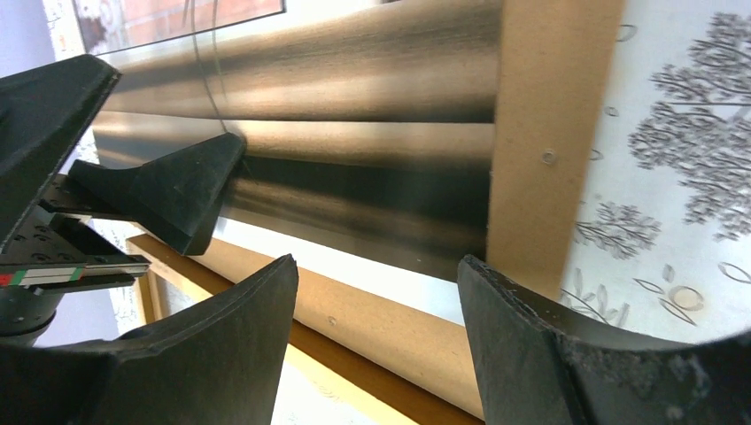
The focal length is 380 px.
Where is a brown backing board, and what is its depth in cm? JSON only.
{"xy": [556, 33], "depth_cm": 11.4}
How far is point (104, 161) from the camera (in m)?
0.37
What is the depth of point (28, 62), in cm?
41.8
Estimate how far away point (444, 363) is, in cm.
17.0
